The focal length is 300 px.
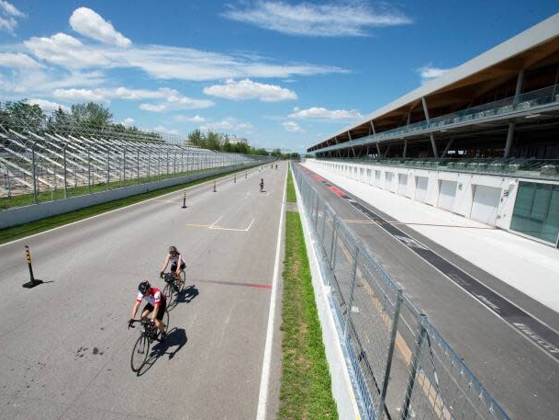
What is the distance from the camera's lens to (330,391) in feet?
15.9

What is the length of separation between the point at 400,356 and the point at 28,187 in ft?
67.7

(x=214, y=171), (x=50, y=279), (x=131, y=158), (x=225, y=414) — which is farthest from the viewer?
(x=214, y=171)

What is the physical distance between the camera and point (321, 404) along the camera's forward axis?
456 cm

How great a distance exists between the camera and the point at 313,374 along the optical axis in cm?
519

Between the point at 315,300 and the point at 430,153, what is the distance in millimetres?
47724

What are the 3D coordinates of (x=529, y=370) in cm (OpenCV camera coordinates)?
(496, 319, 588)

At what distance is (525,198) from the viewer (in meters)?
17.1

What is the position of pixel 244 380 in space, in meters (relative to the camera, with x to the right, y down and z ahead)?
(-0.59, 2.91, 5.04)

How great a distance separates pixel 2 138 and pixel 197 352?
28.0 metres

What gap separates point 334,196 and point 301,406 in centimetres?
2794

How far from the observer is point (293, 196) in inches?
1122

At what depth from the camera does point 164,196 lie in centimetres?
2488

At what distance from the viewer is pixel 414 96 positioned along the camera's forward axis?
36432 mm

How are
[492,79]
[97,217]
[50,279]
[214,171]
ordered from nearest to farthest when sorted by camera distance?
[50,279] → [97,217] → [492,79] → [214,171]

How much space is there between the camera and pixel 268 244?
41.4 ft

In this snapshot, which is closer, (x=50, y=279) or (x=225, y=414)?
(x=225, y=414)

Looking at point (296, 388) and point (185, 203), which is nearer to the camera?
point (296, 388)

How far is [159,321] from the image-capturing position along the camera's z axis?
5.70 metres

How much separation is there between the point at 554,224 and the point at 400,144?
41275 millimetres

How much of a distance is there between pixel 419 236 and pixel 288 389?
1344 cm

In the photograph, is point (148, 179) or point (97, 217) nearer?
point (97, 217)

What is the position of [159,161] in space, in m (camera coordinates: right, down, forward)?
(-15.16, -6.13, 37.26)
